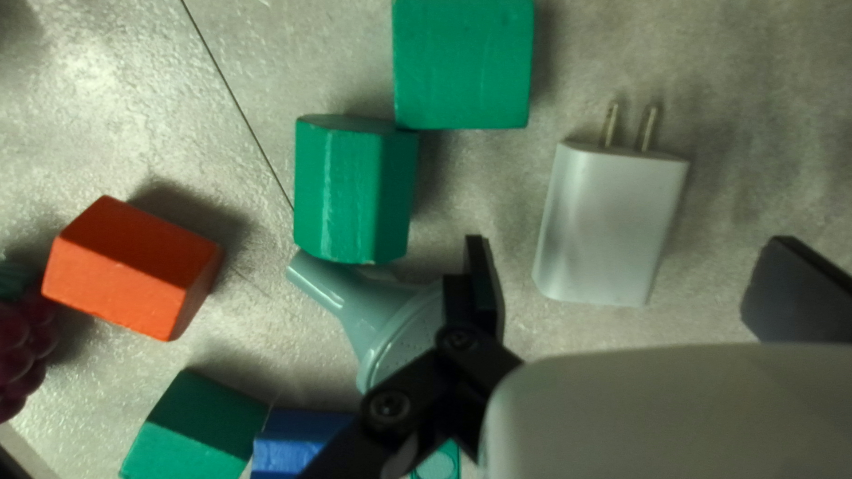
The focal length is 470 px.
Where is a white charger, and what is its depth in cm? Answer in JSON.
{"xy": [613, 222], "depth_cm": 15.9}
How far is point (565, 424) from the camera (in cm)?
7.0
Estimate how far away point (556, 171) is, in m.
0.167
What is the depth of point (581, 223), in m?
0.158
